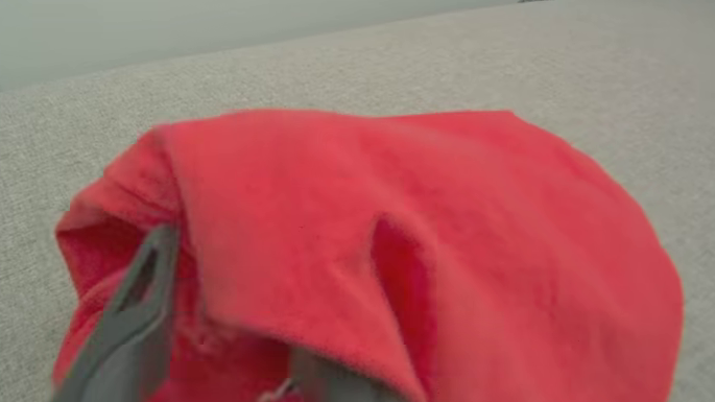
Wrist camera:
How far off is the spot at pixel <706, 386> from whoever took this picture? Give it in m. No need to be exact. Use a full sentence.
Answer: The distance from the camera to the spot at pixel <706, 386> is 0.21 metres.
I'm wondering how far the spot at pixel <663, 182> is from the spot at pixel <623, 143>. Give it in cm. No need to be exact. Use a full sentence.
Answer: Measured point to point, the spot at pixel <623, 143> and the spot at pixel <663, 182> are 3 centimetres apart.
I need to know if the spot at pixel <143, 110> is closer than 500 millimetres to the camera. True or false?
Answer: true
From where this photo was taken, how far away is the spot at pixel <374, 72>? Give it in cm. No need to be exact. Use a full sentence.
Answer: The z-distance from the camera to the spot at pixel <374, 72> is 36 centimetres.
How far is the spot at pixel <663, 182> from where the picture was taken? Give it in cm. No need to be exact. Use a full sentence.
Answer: Seen from the camera, the spot at pixel <663, 182> lies at a depth of 30 centimetres.
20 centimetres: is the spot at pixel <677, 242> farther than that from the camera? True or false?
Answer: true
